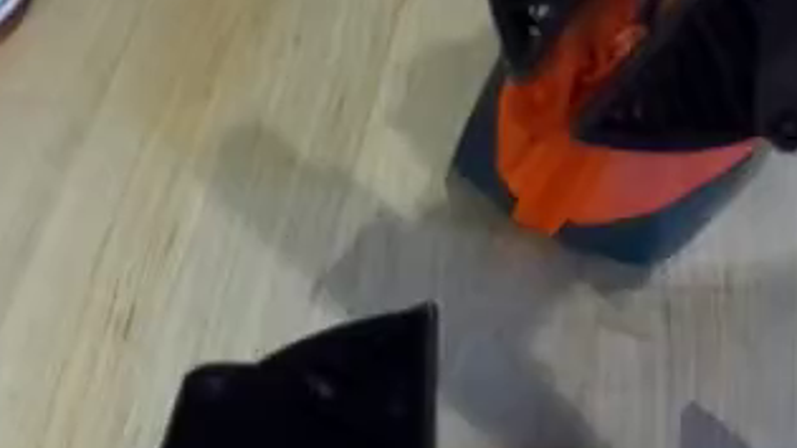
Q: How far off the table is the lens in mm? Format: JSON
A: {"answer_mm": 280}
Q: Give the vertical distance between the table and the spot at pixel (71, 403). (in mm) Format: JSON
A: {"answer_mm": 0}
